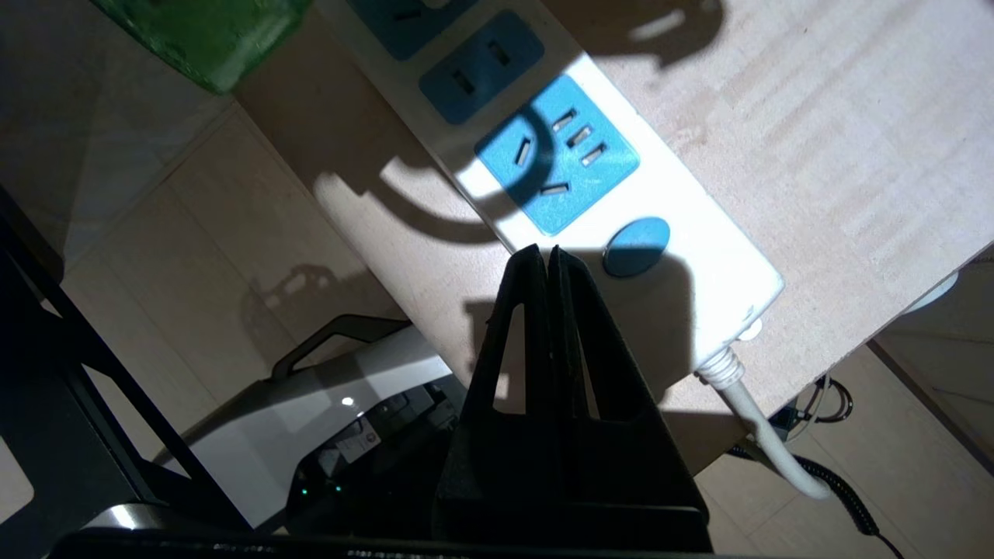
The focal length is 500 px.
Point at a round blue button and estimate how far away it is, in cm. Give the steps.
Position in the image: (637, 234)
Endpoints: (603, 266), (669, 229)
Span in the image = sqrt((669 - 603)^2 + (266 - 229)^2) = 76 px
True span: about 2.0 cm
Depth = focal length * true span / span in the image = 500 * 2.0 / 76 = 13.2 cm
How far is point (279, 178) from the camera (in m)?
1.02
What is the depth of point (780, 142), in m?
0.15
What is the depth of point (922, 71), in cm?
15.1
